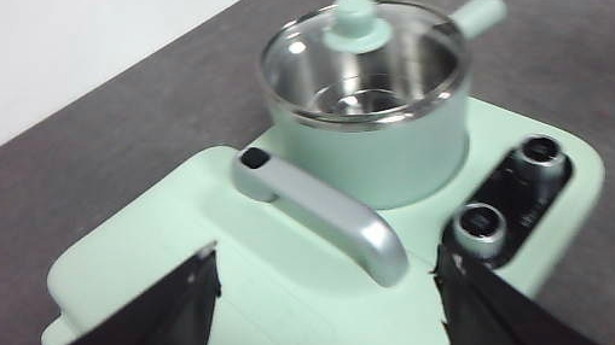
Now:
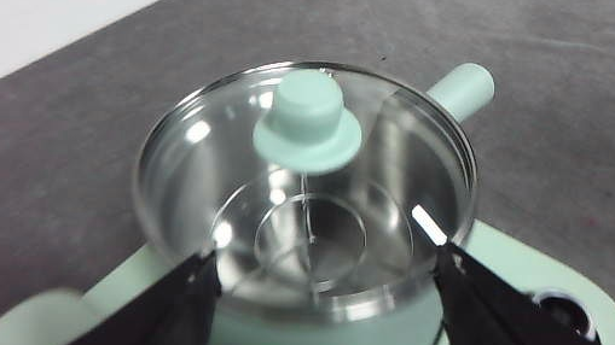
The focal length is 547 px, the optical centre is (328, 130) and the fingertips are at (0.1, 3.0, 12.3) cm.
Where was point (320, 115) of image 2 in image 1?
[361, 17]
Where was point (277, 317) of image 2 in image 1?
[345, 125]
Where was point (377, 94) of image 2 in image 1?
[406, 15]
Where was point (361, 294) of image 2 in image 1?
[392, 110]
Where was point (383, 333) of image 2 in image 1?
[409, 138]
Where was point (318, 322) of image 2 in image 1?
[367, 125]
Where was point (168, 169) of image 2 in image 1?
[281, 63]
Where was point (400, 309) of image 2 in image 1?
[417, 117]
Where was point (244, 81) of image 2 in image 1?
[322, 15]
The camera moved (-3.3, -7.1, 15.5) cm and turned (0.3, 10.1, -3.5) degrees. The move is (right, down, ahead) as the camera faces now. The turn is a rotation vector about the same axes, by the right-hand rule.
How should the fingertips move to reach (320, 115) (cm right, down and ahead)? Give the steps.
In image 1: (361, 17)
Lens distortion: small
Corrected for the turn = (361, 17) rotated by (-0.3, -10.1, 3.5) degrees = (271, 19)
Disparity in y = 19 - 115 = -96 px
Pixels from centre = 19 - 130 = -111 px
Depth = (focal length * move down - pixels from centre * move ahead) / disparity = (547 * (-7.1) - (-111) * 15.5) / (-96) = (-3883.7 - (-1720.5)) / (-96) = -2163.2 / (-96) = 22.5 cm
Right of the camera = (x - centre x) * depth / focal length = (320 - 328) * 22.5 / 547 = -0.3 cm
Down from the camera = (y - centre y) * depth / focal length = (115 - 130) * 22.5 / 547 = -0.6 cm
Offset = (right, down, depth) - fingertips = (-0.3, -0.6, 22.5) - (0.1, 3.0, 12.3) = (-0.4, -3.6, 10.2) cm
Is that point where the fingertips would close? no
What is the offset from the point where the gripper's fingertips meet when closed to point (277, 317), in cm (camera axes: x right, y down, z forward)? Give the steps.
In image 1: (345, 125)
Lens distortion: small
Corrected for the turn = (345, 125) rotated by (-0.3, -10.1, 3.5) degrees = (248, 126)
Disparity in y = 126 - 317 = -191 px
Pixels from centre = 126 - 130 = -4 px
Depth = (focal length * move down - pixels from centre * move ahead) / disparity = (547 * (-7.1) - (-4) * 15.5) / (-191) = (-3883.7 - (-62)) / (-191) = -3821.7 / (-191) = 20.0 cm
Right of the camera = (x - centre x) * depth / focal length = (277 - 328) * 20.0 / 547 = -1.9 cm
Down from the camera = (y - centre y) * depth / focal length = (317 - 130) * 20.0 / 547 = 6.8 cm
Offset = (right, down, depth) - fingertips = (-1.9, 6.8, 20.0) - (0.1, 3.0, 12.3) = (-2.0, 3.8, 7.7) cm
Is that point where the fingertips would close? no
